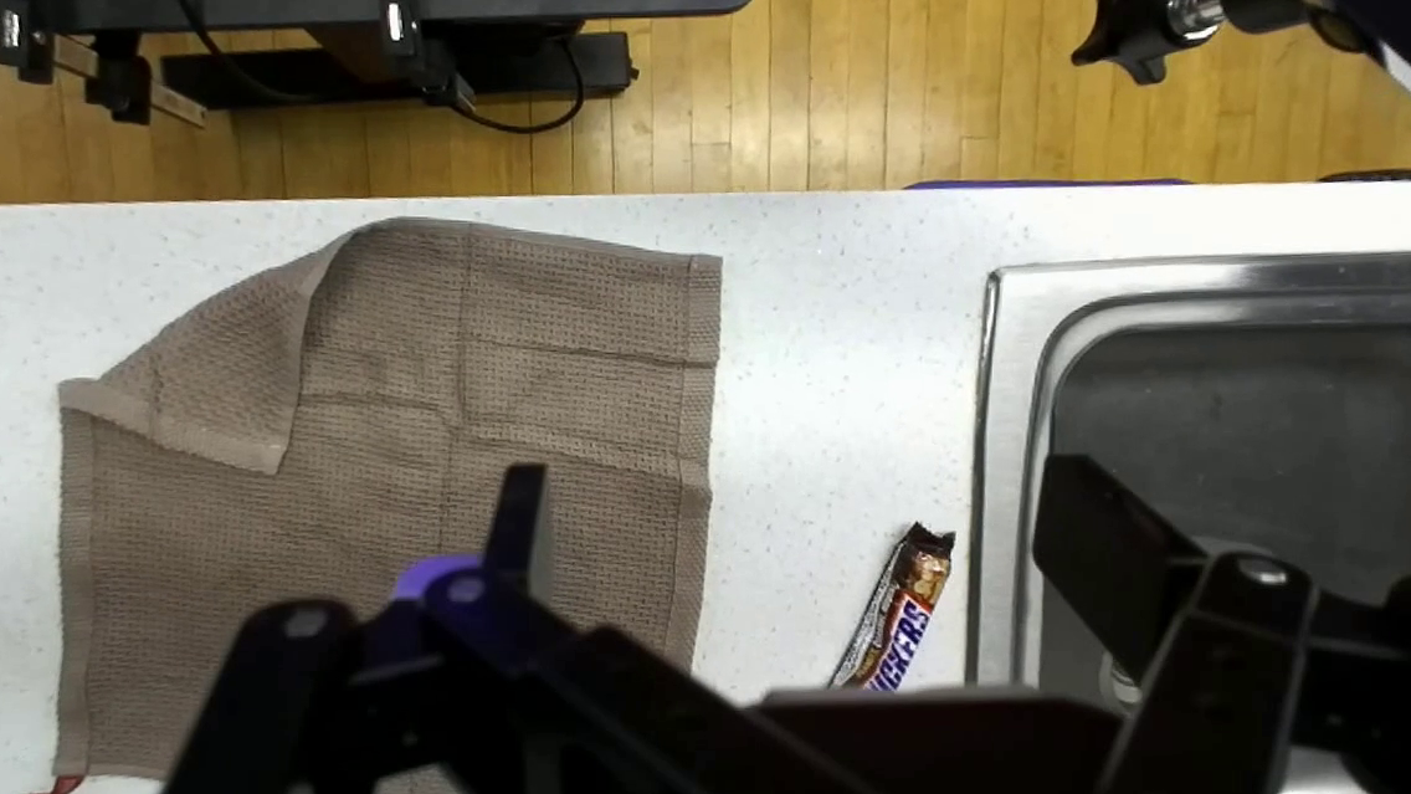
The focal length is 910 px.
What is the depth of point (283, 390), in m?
0.478
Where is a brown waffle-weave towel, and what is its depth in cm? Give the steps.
Pixel: (293, 444)
Edges: (62, 495), (708, 504)
Apparent size = sqrt((708 - 62)**2 + (504 - 495)**2) = 646 px
Physical size ~ 34.8 cm
Distance from the camera = focal length * physical size / apparent size = 910 * 34.8 / 646 = 49.0 cm
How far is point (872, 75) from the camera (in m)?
1.329
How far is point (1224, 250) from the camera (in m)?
0.522
